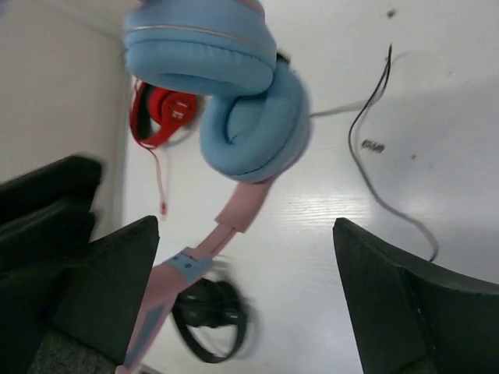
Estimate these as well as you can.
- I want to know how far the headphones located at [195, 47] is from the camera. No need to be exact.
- 6 inches.
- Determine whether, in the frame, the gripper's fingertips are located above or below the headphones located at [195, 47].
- In the frame, the gripper's fingertips are below the headphones located at [195, 47].
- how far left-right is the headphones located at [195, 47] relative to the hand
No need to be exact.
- 1 inch left.
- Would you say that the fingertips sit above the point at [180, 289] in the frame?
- Yes.
